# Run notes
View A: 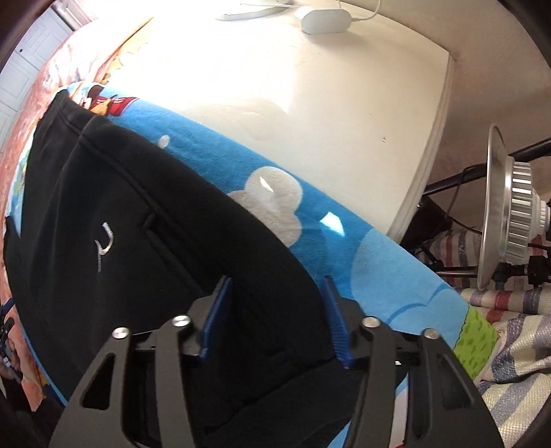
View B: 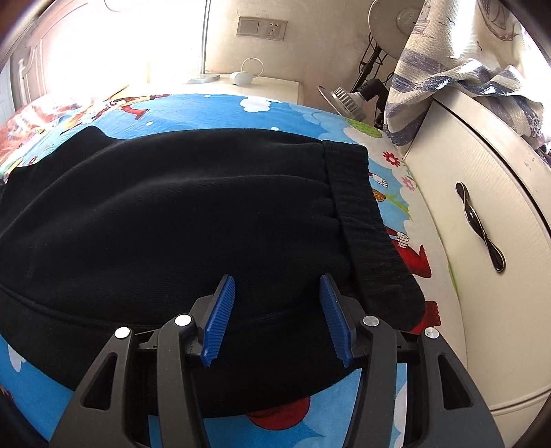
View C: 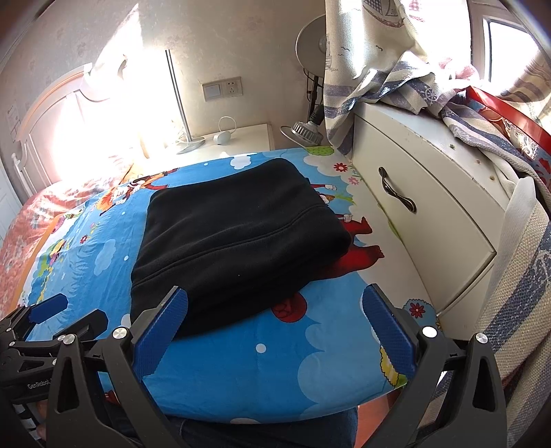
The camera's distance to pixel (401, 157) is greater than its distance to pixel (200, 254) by 41 mm.
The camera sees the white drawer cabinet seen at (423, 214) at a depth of 255 mm.
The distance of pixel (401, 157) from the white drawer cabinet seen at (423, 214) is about 100 mm.
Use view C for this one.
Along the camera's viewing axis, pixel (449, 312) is 198 mm out.
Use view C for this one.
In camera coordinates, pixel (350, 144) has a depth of 482 mm.
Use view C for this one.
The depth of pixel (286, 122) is 904 mm.
